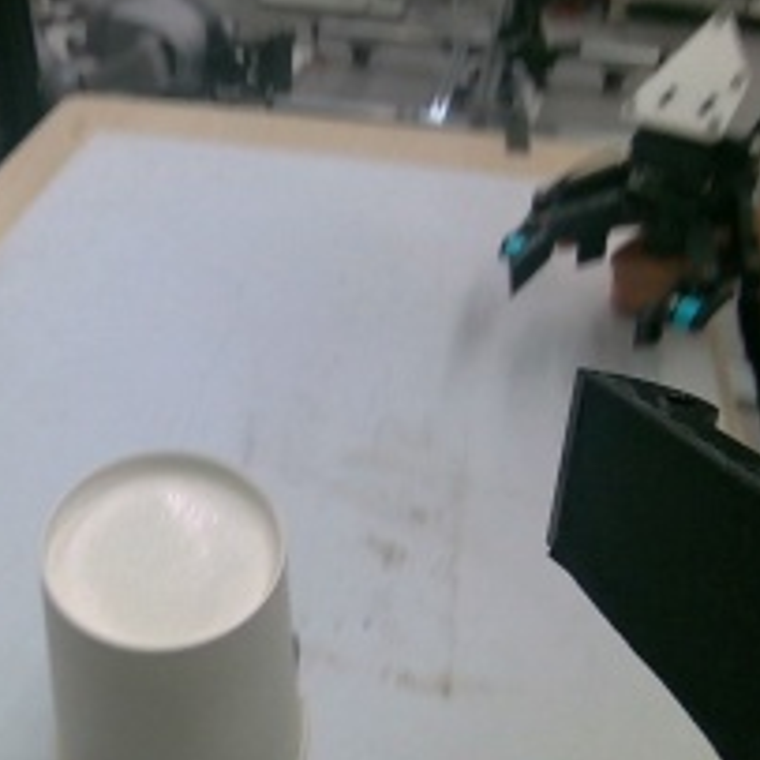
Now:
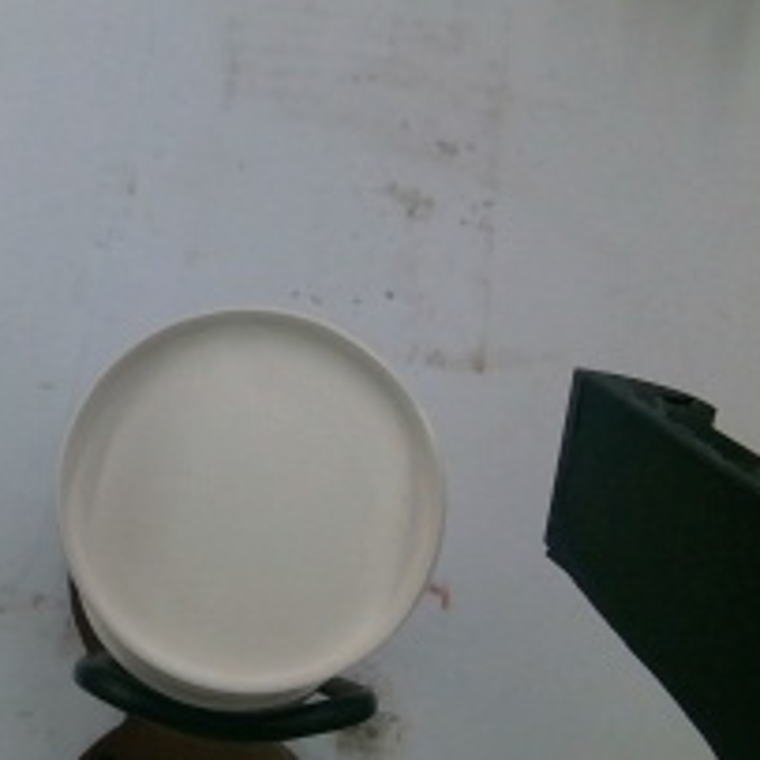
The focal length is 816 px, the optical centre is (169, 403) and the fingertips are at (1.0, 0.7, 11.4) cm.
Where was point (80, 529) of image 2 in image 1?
[49, 584]
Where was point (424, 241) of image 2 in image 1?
[398, 583]
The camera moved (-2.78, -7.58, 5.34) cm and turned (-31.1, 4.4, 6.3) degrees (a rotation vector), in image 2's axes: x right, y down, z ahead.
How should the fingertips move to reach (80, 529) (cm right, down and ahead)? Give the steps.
Same point in image 1: (49, 584)
Lens distortion: small
Without the rotation = (49, 584) rotated by (31.1, -4.4, -6.3) degrees = (-25, 145)
Shift in y = 145 - 529 = -384 px
Pixels from centre = 145 - 403 = -258 px
Depth = (focal length * move down - pixels from centre * move ahead) / shift = (816 * (-7.58) - (-258) * 5.34) / (-384) = (-6185.28 - (-1377.72)) / (-384) = -4807.56 / (-384) = 12.5 cm
Right of the camera = (x - centre x) * depth / focal length = (80 - 169) * 12.5 / 816 = -1.4 cm
Down from the camera = (y - centre y) * depth / focal length = (529 - 403) * 12.5 / 816 = 1.9 cm
From the fingertips = (right, down, depth) - fingertips = (-1.4, 1.9, 12.5) - (1.0, 0.7, 11.4) = (-2.4, 1.2, 1.1) cm
Is that point where the fingertips would close? maybe
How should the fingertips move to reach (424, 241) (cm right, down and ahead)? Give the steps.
Same point in image 1: (398, 583)
Lens distortion: small
Without the rotation = (398, 583) rotated by (31.1, -4.4, -6.3) degrees = (331, 105)
Shift in y = 105 - 241 = -136 px
Pixels from centre = 105 - 403 = -298 px
Depth = (focal length * move down - pixels from centre * move ahead) / shift = (816 * (-7.58) - (-298) * 5.34) / (-136) = (-6185.28 - (-1591.32)) / (-136) = -4593.96 / (-136) = 33.8 cm
Right of the camera = (x - centre x) * depth / focal length = (424 - 169) * 33.8 / 816 = 10.6 cm
Down from the camera = (y - centre y) * depth / focal length = (241 - 403) * 33.8 / 816 = -6.7 cm
From the fingertips = (right, down, depth) - fingertips = (10.6, -6.7, 33.8) - (1.0, 0.7, 11.4) = (9.6, -7.4, 22.4) cm
Is that point where the fingertips would close? no
